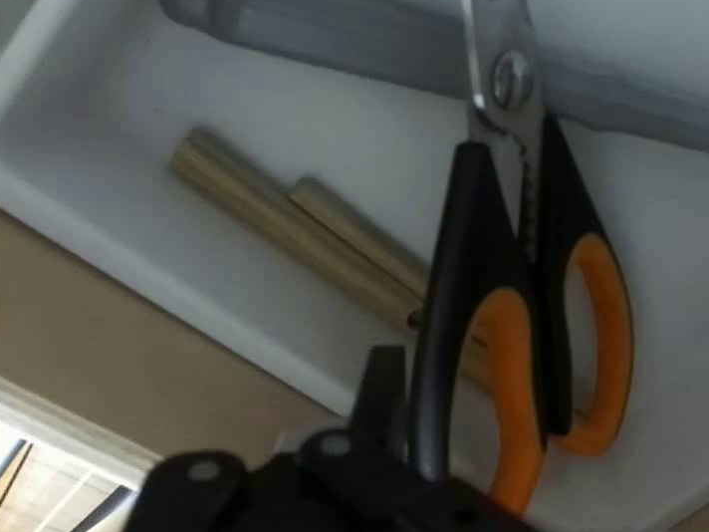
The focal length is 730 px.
**Point <223, 105> closer than 5in to the lens? Answer in JSON.**
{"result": false}

**What's the distance to point <692, 245> from the camera position? (Unit: inches) Roughly is fine. Answer in JSON.**
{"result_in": 9}

**How far into the scene is point <662, 467>, counting from the camera? (Unit: inches) Roughly is fine. Answer in JSON.**
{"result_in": 9}

**Estimate the real-world distance between point <223, 105> and point <398, 31>. (Unit: inches) Roughly is fine. Answer in JSON.**
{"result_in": 2}

